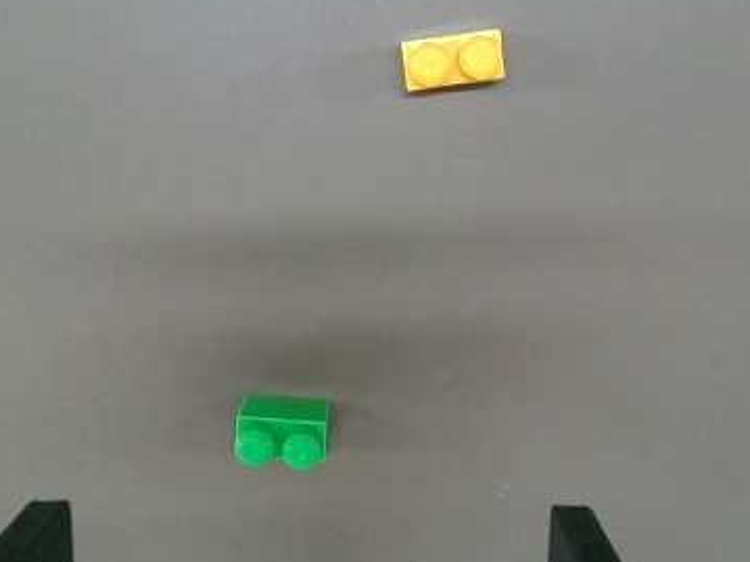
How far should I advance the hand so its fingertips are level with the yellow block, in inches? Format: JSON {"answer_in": 14.0}
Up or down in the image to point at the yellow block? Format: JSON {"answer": "up"}
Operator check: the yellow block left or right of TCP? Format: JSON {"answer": "right"}
